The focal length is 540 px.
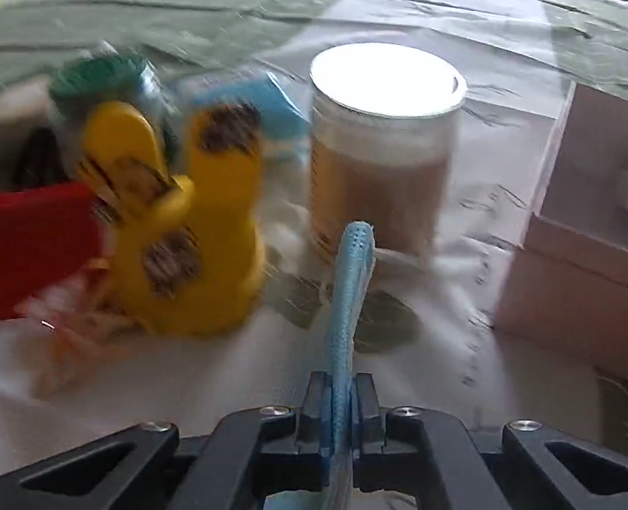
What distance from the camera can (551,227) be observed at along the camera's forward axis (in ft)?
0.688

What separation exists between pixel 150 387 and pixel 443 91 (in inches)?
7.25

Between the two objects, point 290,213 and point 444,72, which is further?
point 290,213

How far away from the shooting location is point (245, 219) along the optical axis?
248 millimetres

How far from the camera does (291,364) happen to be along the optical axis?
23.4cm

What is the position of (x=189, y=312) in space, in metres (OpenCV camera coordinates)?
(-0.056, 0.026, 0.238)

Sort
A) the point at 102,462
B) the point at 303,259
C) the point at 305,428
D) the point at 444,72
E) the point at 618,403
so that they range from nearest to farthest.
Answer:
1. the point at 102,462
2. the point at 305,428
3. the point at 618,403
4. the point at 444,72
5. the point at 303,259

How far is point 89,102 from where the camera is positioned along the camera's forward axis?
0.924 ft

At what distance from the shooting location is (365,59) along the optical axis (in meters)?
0.258

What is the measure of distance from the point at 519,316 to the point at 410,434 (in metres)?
0.164

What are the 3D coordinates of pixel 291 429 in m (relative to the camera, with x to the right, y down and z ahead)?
(-0.004, 0.034, 0.101)

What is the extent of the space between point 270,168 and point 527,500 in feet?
0.993

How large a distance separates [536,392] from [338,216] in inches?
5.01

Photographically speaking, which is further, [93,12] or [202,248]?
[93,12]

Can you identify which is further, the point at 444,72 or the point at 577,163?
the point at 577,163

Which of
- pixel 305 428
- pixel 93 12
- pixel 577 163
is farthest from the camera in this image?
pixel 93 12

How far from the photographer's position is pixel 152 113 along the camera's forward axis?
29.7 cm

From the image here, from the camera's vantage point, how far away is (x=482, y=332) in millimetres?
247

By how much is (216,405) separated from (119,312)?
72 millimetres

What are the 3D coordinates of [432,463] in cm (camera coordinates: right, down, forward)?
(1.8, 3.2, 7.8)

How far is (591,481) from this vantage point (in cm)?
6.9

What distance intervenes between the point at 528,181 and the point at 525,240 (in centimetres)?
14.8

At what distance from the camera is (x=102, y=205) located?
234mm
